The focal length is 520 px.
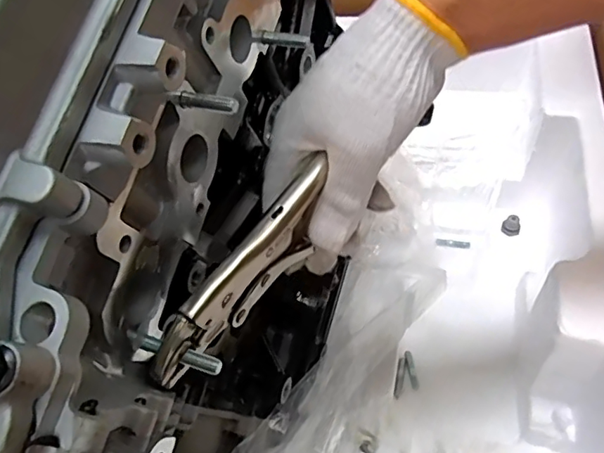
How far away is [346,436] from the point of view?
0.513 meters

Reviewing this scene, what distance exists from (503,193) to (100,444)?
2.082 ft

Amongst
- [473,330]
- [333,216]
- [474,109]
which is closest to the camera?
[333,216]

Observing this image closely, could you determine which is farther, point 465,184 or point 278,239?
point 465,184

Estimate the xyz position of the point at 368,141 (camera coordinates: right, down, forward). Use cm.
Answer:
(3.5, -4.5, 28.0)

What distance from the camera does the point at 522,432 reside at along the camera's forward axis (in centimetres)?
52.2

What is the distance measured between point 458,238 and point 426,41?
467 millimetres

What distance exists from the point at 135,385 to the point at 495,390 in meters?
0.444

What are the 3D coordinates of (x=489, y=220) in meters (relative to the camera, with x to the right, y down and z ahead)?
(0.250, -0.008, 0.702)

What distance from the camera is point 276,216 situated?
0.932 ft

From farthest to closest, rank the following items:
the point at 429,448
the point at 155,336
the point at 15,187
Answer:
the point at 429,448
the point at 155,336
the point at 15,187

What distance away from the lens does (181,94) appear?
0.826 feet

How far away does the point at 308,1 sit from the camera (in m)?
0.378

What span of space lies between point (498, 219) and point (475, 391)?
23.9cm

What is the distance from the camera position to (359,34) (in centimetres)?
28.1

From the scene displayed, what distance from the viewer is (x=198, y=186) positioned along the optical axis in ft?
0.933

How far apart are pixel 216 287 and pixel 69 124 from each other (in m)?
0.116

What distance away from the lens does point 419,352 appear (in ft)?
1.984

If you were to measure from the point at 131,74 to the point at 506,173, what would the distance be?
59.2cm

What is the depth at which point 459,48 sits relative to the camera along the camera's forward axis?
0.944 ft

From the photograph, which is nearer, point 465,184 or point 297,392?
point 297,392

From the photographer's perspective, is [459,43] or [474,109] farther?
[474,109]

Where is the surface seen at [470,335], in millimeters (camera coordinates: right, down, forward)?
(199, 128, 620)
